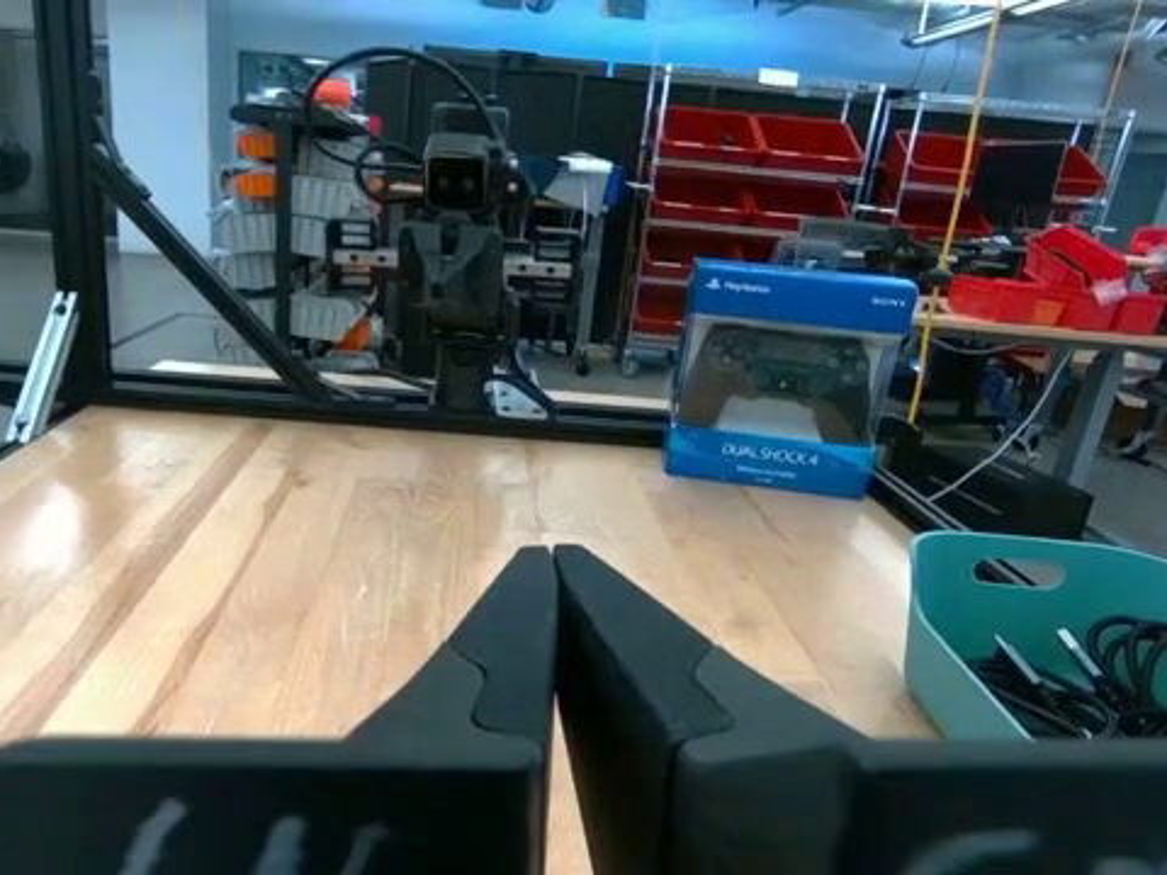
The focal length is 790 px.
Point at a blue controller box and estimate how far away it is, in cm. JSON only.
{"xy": [793, 331], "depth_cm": 63.2}
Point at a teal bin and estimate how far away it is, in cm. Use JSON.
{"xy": [1117, 582], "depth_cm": 40.3}
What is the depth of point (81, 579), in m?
0.447
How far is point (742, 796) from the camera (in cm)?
4.7
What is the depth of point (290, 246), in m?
2.462
